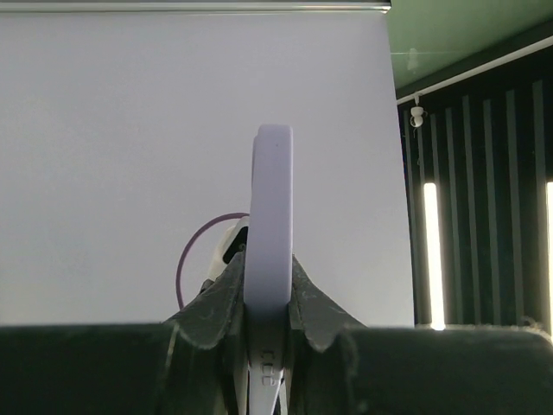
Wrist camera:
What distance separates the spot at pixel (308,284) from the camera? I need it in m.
0.103 m

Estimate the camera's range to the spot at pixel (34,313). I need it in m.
0.747 m

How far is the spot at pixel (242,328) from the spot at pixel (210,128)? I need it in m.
0.771 m

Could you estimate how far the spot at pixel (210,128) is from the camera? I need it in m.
0.817 m

